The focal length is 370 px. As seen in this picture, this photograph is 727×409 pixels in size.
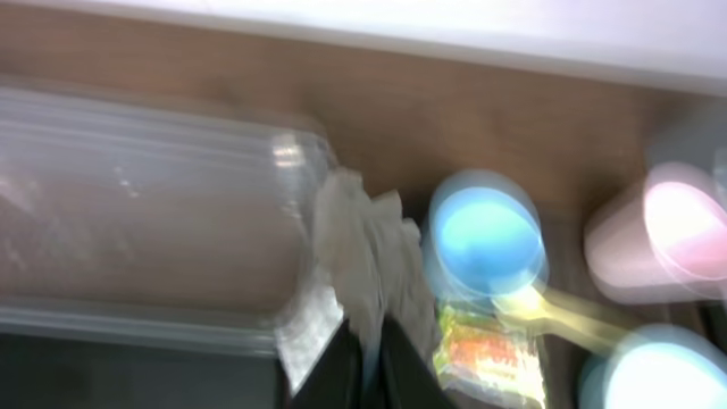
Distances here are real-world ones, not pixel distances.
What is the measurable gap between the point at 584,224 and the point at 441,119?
173 mm

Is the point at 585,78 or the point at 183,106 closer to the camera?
the point at 183,106

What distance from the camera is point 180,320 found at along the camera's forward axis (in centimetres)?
27.2

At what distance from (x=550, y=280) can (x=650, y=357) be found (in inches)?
3.41

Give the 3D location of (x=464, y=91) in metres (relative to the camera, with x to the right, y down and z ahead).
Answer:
(0.107, -0.124, 0.402)

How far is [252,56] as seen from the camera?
0.381 m

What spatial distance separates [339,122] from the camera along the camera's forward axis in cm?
36.4

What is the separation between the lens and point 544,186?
367 mm

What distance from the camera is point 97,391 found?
0.249m

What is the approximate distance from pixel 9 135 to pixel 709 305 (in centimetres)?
61.4

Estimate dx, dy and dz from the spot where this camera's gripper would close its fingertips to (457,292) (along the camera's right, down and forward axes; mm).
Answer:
(62, 25, 154)

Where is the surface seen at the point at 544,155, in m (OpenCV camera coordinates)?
(0.186, -0.053, 0.383)

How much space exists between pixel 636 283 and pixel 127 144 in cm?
44.6

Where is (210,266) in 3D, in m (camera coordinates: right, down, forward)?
(-0.123, 0.048, 0.290)

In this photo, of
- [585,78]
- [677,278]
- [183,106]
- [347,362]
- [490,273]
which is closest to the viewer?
[347,362]

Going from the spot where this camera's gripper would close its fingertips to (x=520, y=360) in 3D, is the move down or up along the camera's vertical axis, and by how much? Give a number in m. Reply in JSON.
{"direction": "down", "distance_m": 0.076}

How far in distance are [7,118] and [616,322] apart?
552 mm

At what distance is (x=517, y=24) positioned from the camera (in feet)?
1.347

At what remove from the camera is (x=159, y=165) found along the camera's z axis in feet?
1.030

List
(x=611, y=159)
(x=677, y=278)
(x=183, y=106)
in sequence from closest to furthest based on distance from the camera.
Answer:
(x=677, y=278) → (x=183, y=106) → (x=611, y=159)

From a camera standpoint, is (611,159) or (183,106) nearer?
(183,106)

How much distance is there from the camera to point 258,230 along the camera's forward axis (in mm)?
308

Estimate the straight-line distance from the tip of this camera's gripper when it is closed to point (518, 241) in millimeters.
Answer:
194

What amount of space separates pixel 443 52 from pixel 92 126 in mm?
360

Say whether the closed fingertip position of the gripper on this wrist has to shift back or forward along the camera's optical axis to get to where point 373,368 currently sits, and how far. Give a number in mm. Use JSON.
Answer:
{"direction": "back", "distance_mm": 28}

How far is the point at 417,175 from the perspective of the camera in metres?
0.352

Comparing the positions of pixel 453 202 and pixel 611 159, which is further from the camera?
pixel 611 159
